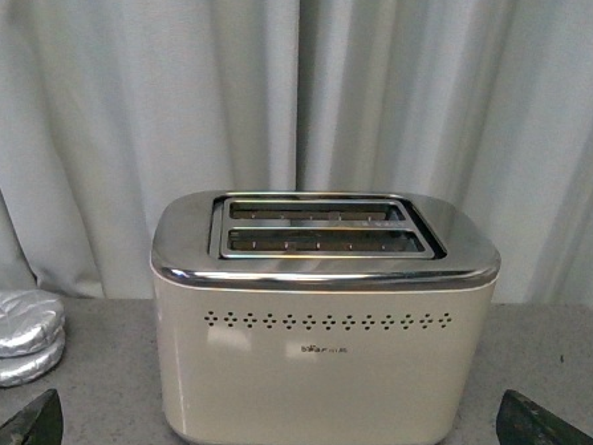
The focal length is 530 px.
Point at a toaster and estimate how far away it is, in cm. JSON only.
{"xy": [321, 315], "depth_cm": 35.2}
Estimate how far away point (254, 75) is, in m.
0.53
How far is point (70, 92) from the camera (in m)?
0.56
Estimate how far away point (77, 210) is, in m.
0.61
